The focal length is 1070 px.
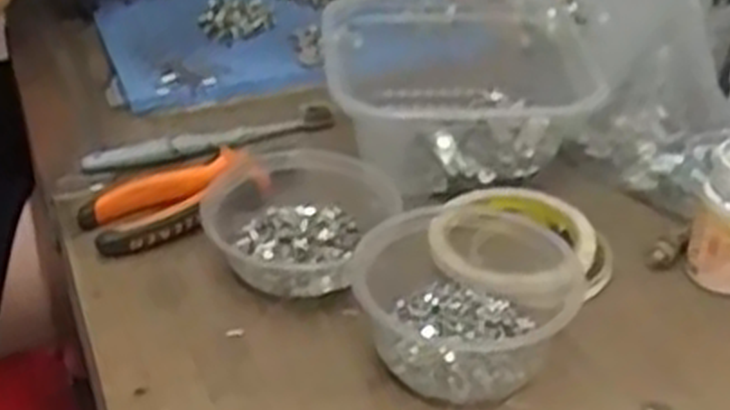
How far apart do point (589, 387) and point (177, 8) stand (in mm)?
532

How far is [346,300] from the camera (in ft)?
2.01

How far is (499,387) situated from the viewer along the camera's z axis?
55.6 cm

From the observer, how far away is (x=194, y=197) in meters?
0.66

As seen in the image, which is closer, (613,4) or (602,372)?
(602,372)

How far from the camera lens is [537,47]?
78.8 cm

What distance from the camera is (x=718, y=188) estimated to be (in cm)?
60.5

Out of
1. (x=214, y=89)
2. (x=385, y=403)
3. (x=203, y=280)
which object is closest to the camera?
(x=385, y=403)

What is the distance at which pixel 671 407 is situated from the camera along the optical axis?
0.56m

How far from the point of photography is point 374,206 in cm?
63.3

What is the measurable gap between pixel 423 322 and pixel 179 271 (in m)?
0.15

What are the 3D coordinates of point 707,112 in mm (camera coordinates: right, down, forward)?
(212, -57, 683)

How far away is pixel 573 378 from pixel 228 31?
42.8 cm

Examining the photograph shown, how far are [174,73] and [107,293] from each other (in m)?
0.22

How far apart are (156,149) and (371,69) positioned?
19.7 cm

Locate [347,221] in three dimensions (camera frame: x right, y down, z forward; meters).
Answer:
(-0.011, 0.010, 0.653)

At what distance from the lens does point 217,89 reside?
795mm

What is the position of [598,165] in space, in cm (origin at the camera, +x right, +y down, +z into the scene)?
(15.6, -2.6, 73.0)

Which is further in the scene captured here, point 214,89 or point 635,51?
point 214,89

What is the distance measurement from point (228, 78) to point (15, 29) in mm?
195

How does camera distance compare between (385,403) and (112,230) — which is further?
(112,230)

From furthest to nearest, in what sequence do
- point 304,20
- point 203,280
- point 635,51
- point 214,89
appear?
point 304,20 → point 214,89 → point 635,51 → point 203,280

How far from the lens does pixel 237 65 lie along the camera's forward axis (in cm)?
80.8
